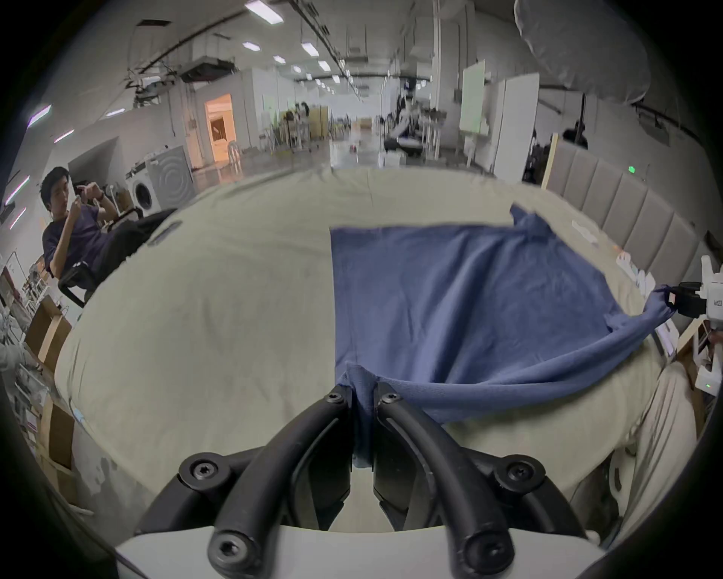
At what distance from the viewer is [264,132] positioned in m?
4.841

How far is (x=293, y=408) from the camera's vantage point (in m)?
0.184

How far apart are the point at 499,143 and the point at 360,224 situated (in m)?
3.624

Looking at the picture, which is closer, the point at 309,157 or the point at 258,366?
the point at 258,366

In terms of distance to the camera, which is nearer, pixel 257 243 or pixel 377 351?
pixel 377 351

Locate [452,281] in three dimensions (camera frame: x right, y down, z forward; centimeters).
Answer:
(13.5, -1.4, 30.2)

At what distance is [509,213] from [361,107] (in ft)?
21.803

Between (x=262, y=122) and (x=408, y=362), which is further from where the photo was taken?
(x=262, y=122)

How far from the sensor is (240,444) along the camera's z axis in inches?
5.92

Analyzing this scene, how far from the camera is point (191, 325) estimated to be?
0.818 ft

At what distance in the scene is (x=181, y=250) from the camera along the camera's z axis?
0.412 meters

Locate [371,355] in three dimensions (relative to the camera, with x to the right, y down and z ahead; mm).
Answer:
(11, 70, 224)

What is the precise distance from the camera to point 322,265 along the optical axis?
0.343 m

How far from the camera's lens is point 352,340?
240mm

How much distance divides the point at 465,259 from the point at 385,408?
0.327 meters

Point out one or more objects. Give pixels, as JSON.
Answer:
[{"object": "seated person", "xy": [73, 242]}]

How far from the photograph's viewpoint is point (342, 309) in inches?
10.80

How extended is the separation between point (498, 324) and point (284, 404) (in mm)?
271
